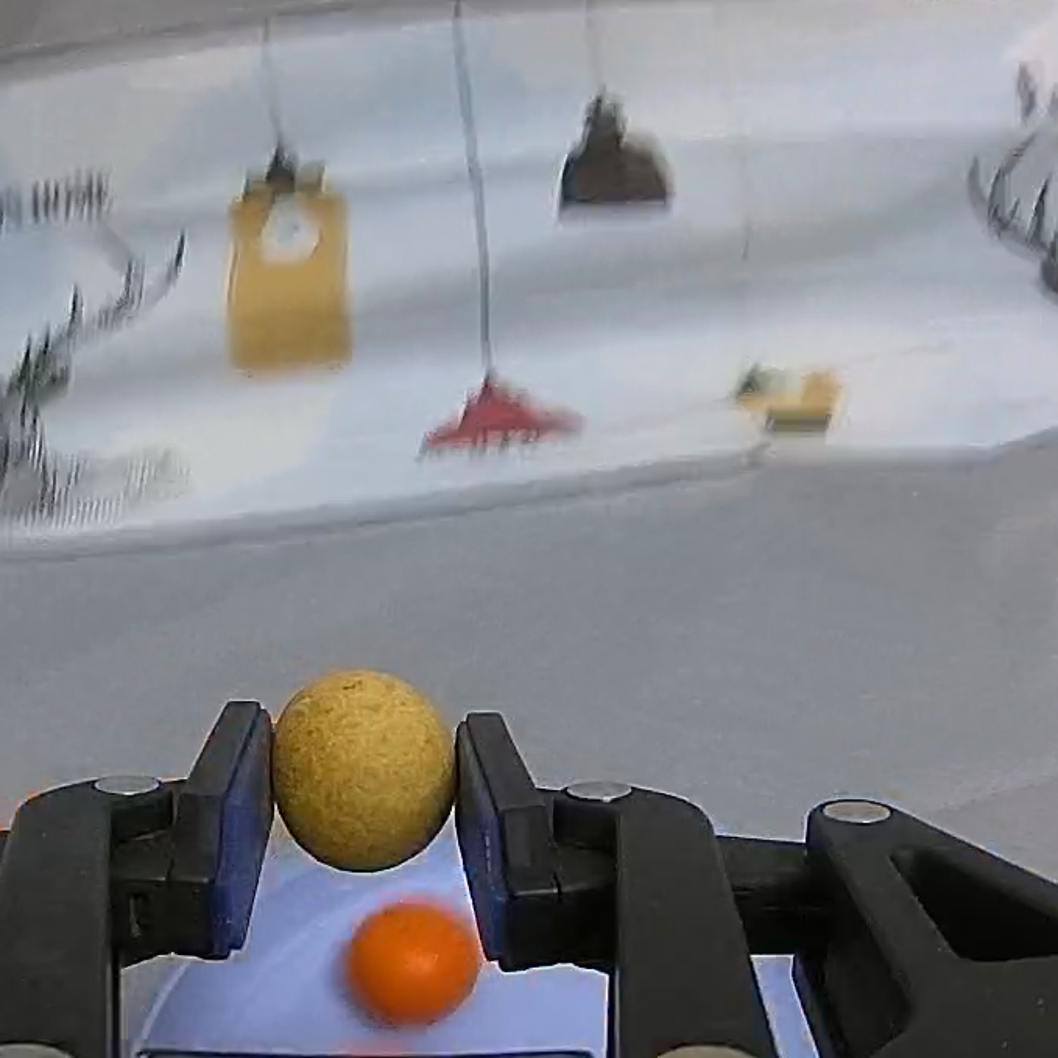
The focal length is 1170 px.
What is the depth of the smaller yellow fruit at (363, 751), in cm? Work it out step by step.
Actual size ~ 2.4 cm
Opposite edges: (363, 672), (363, 871)
Size in the image = 871 - 672 = 199 px
Depth = focal length * actual size / size in the image = 1170 * 2.4 / 199 = 14.1 cm
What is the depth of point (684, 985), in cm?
6.8
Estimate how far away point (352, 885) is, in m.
0.34
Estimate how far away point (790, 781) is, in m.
0.37
